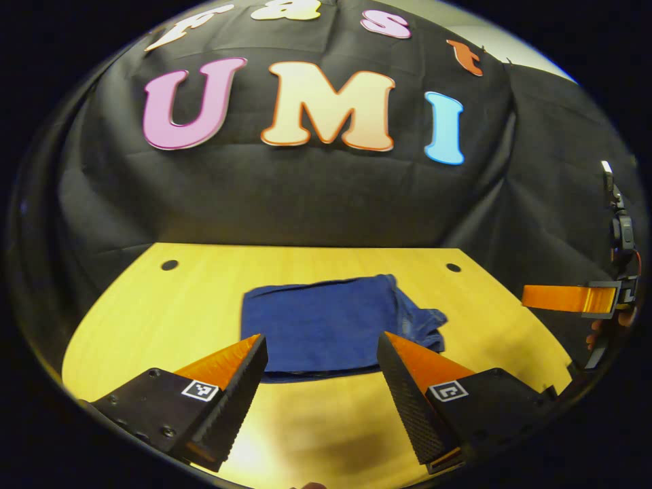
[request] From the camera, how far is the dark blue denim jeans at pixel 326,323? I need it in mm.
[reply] The dark blue denim jeans at pixel 326,323 sits 302 millimetres from the camera.
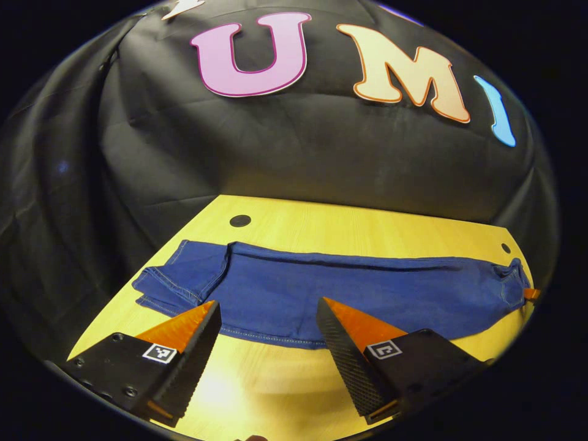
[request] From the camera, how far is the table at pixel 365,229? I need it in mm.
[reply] The table at pixel 365,229 sits 459 millimetres from the camera.
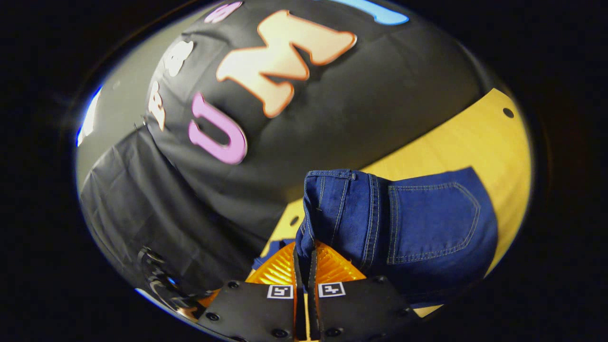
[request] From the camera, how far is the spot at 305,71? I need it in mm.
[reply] The spot at 305,71 sits 295 millimetres from the camera.
